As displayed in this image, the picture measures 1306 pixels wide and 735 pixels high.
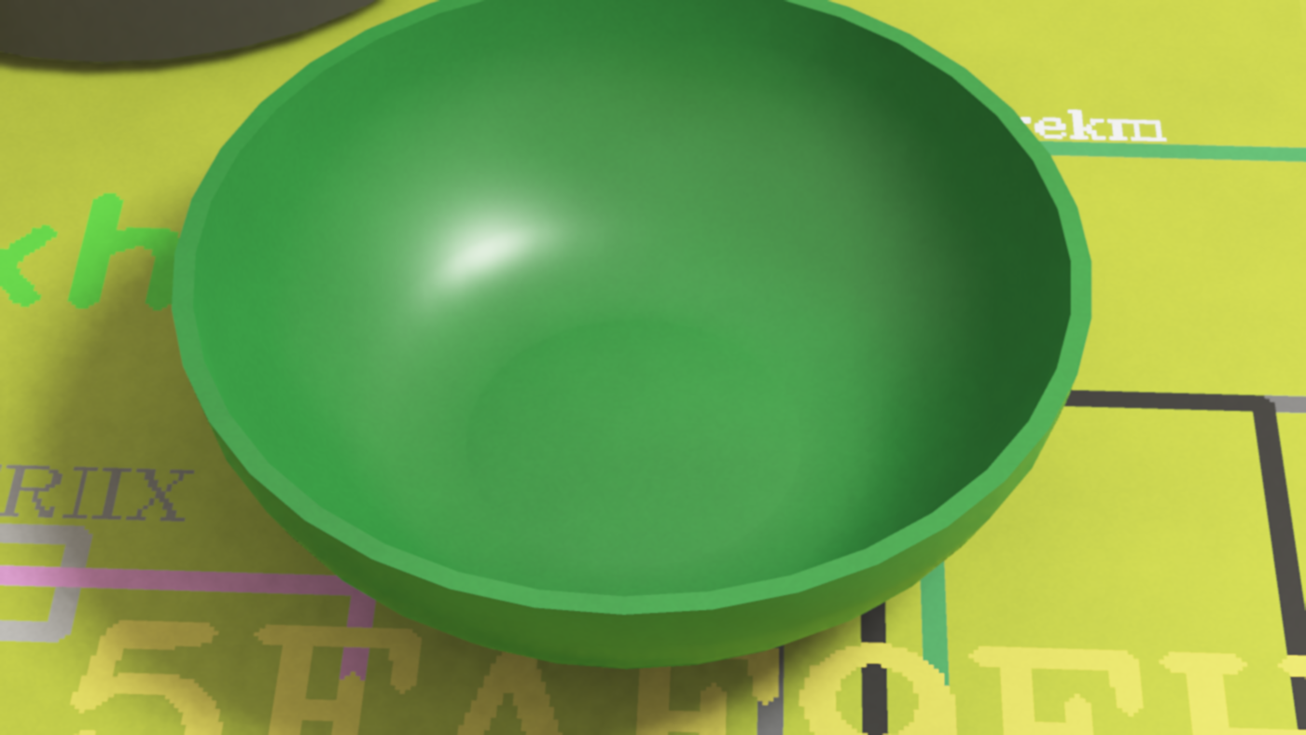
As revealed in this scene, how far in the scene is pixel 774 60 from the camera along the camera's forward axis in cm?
46.6

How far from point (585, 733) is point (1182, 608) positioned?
0.297 feet

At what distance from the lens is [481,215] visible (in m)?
0.469

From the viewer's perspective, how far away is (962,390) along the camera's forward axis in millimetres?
440

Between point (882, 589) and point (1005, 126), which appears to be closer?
point (882, 589)

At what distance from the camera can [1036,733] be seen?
41.4cm

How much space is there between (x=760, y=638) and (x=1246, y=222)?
14.5cm

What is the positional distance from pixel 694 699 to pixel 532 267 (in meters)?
0.086

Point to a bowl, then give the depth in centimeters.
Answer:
[632, 318], 46.6 centimeters

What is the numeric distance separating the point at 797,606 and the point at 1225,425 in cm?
10.5

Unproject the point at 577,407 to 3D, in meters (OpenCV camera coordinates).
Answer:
(-0.012, 0.006, 0.452)

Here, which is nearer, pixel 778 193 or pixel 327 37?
pixel 778 193

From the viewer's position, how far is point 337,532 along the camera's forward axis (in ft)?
1.259

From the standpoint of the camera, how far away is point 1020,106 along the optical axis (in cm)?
50.7

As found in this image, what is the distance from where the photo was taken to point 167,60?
0.513 metres

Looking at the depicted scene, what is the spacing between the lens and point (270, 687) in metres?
0.420

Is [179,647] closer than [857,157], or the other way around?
[179,647]

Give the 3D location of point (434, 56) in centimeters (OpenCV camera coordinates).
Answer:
(-3.5, -4.9, 46.1)
